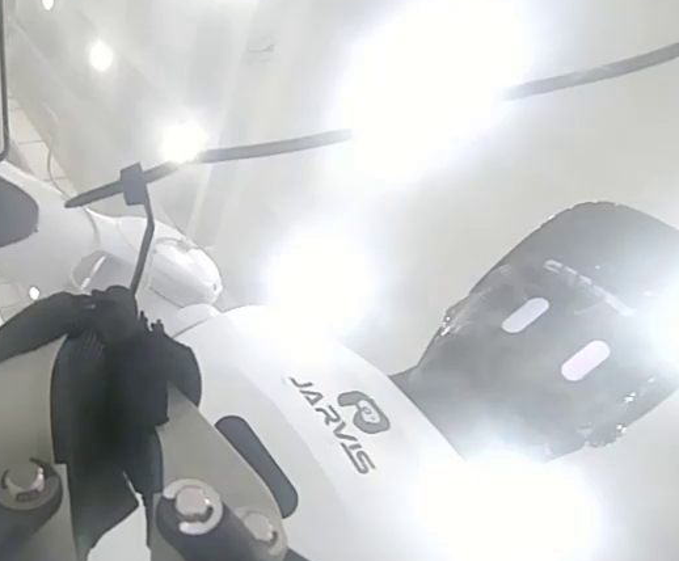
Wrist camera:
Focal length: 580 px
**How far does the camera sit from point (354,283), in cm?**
469 cm

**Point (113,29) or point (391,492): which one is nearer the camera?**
point (391,492)

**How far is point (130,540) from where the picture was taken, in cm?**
31 cm

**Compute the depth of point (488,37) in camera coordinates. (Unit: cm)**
411 cm

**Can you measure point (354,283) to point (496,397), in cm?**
417 cm

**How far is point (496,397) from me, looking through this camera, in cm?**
52 cm

